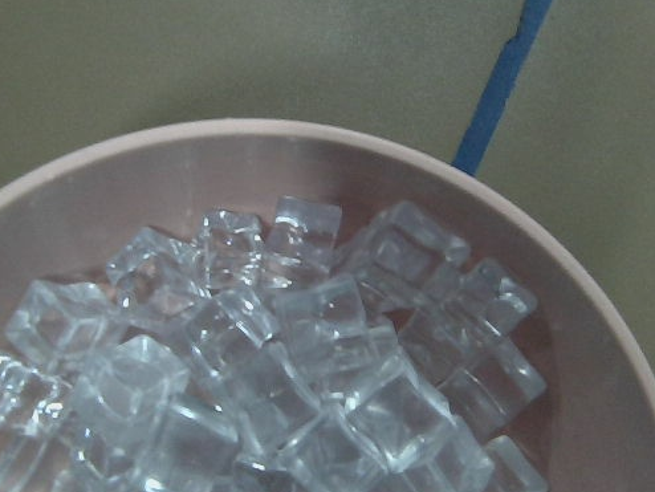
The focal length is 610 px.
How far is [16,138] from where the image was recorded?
0.23 metres

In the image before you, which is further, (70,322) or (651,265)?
(651,265)

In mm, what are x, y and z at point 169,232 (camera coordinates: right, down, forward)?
(-48, -4, 186)

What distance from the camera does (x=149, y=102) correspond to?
9.02 inches

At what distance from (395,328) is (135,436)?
81mm

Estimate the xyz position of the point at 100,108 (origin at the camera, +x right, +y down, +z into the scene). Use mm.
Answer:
(-85, -52, 228)

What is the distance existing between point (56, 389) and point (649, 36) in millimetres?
246

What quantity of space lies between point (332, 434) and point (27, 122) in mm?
160

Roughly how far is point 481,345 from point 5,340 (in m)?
0.14

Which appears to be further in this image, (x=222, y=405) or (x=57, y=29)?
(x=57, y=29)

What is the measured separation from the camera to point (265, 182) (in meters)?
0.17

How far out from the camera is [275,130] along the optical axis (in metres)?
0.14

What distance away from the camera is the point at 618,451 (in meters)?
0.16

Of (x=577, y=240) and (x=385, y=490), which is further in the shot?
(x=577, y=240)

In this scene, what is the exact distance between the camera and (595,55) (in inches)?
9.36

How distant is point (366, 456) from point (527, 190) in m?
0.12

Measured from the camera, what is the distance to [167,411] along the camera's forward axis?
17.4 cm

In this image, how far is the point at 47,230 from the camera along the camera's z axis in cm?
15.3

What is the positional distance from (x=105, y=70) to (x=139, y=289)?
0.308ft

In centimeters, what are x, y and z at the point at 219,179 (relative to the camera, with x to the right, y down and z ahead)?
(-2.9, -1.8, 16.3)

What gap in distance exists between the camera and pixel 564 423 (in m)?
0.18
